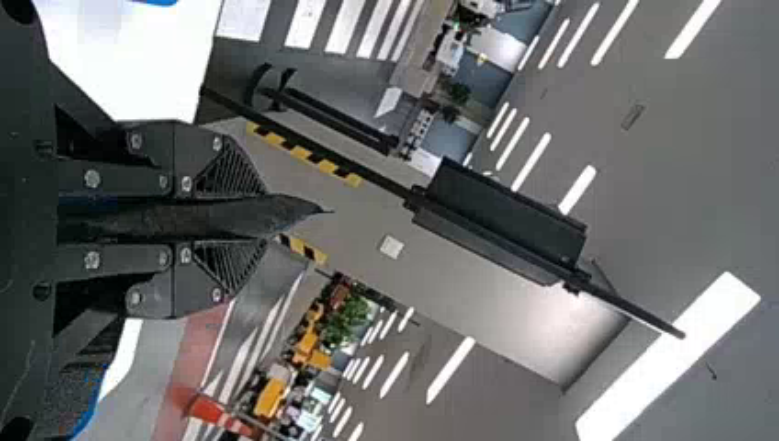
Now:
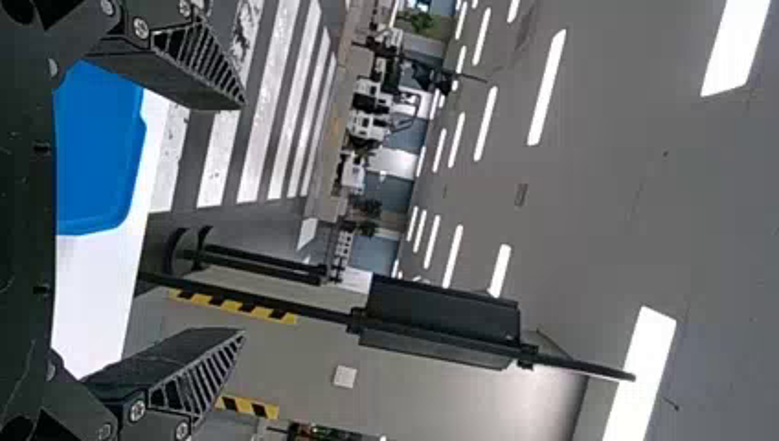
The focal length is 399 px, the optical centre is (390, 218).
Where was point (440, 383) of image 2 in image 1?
[478, 279]
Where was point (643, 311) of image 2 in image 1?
[725, 276]
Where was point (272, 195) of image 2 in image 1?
[362, 53]
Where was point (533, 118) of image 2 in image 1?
[686, 24]
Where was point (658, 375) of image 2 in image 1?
[710, 342]
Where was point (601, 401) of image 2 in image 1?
[634, 345]
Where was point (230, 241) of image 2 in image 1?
[311, 91]
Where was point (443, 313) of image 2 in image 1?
[505, 216]
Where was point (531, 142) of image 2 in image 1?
[670, 55]
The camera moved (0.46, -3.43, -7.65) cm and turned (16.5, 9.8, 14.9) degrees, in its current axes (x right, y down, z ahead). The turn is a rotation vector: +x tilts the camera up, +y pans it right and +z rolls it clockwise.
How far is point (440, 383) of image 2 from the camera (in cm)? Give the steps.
In image 1: (478, 279)
Lens distortion: small
Corrected for the turn = (478, 279) rotated by (-16.5, -9.8, -14.9) degrees = (442, 383)
Disparity in x = 442 - 440 = 2 px, too small to triangulate
Depth by eye ~ 241.8 cm
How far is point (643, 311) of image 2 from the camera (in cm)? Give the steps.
In image 1: (725, 276)
Lens distortion: small
Corrected for the turn = (725, 276) rotated by (-16.5, -9.8, -14.9) degrees = (653, 309)
Disparity in x = 653 - 643 = 10 px
Pixels from centre = 653 - 390 = 263 px
Depth = (focal length * move right - pixels from centre * move ahead) / disparity = (399 * 0.46 - 263 * (-7.65)) / 10 = (183.54 - (-2011.95)) / 10 = 2195.49 / 10 = 219.5 cm
